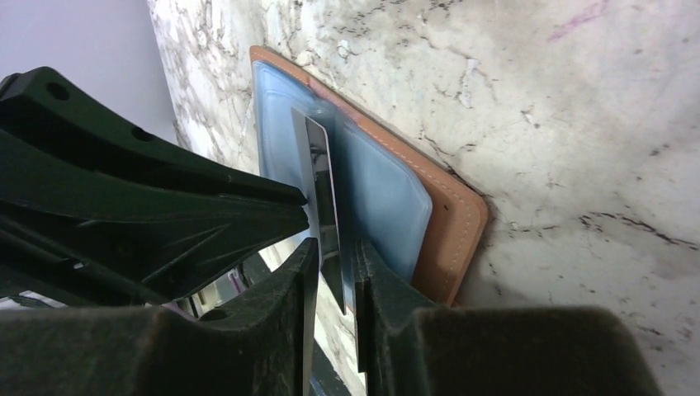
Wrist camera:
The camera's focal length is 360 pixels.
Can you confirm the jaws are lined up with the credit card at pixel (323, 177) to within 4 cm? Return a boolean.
true
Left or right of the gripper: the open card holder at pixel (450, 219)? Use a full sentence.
With respect to the fingers, the open card holder at pixel (450, 219) is located on the right.
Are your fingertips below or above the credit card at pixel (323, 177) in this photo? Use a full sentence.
The fingertips appear below the credit card at pixel (323, 177) in the photo.
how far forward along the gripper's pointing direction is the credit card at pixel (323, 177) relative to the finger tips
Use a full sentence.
The axial distance from the jaws to the credit card at pixel (323, 177) is 2.3 cm.
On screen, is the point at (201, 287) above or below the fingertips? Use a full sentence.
In the image, the point at (201, 287) is below the fingertips.
